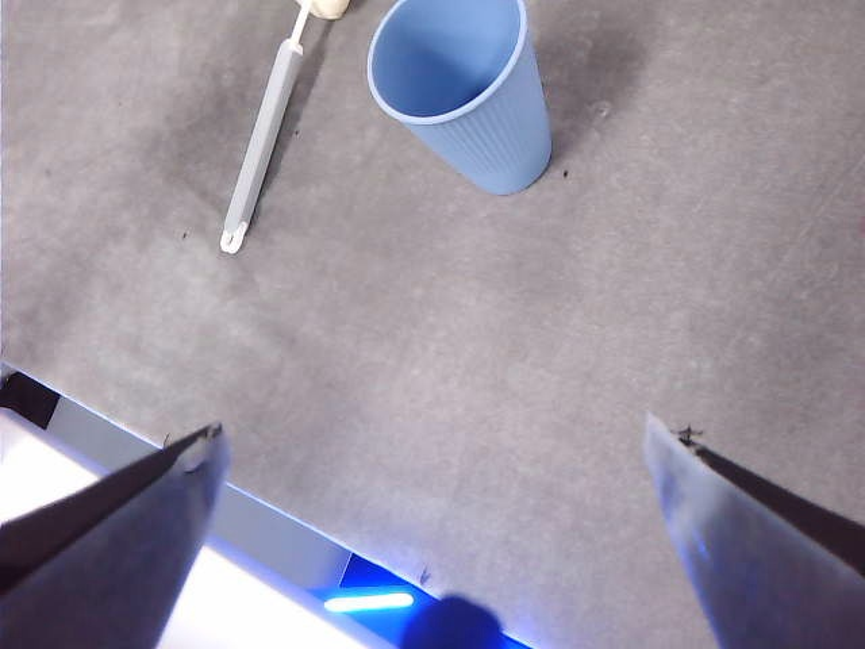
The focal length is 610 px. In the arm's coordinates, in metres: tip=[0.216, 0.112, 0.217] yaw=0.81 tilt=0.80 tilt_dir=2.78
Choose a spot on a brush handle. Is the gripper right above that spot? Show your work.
Brush handle: pixel (260, 150)
Spot straight below the gripper: (588, 502)
Error right in the image ≈ -0.217 m
Error up in the image ≈ 0.252 m
Image right, in the arm's axes = (cos(yaw), sin(yaw)) = (cos(0.81), sin(0.81)) = (0.689, 0.724)
Image up, in the arm's axes = (-sin(yaw), cos(yaw)) = (-0.724, 0.689)
Move = error right × image right + error up × image up = -0.217 × (0.689, 0.724) + 0.252 × (-0.724, 0.689) = (-0.332, 0.017) m
New position = tip + move = (0.216, 0.112) + (-0.332, 0.017) = (-0.116, 0.129) m
Length of the move = √((-0.332)² + 0.017²) = 0.332 m
Lined up (within 0.02 m)? 0.332 ≥ 0.02, so no
